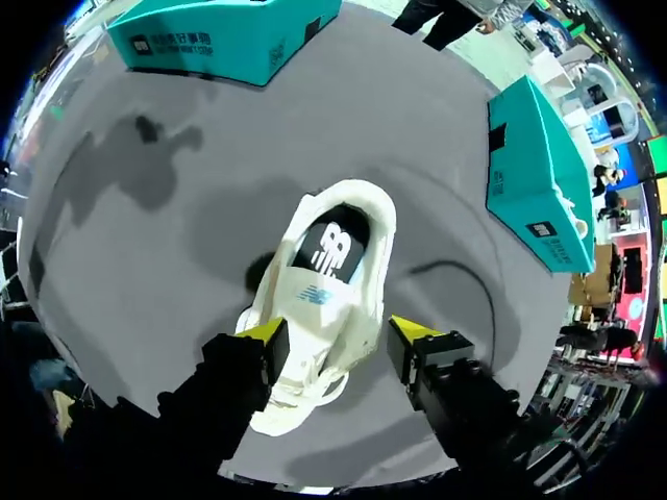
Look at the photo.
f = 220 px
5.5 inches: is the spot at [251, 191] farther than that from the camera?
Yes.

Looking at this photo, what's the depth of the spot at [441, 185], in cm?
29.7 centimetres.

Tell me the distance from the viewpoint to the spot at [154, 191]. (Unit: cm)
20.4 centimetres.

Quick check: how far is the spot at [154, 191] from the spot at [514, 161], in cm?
53.6 centimetres.

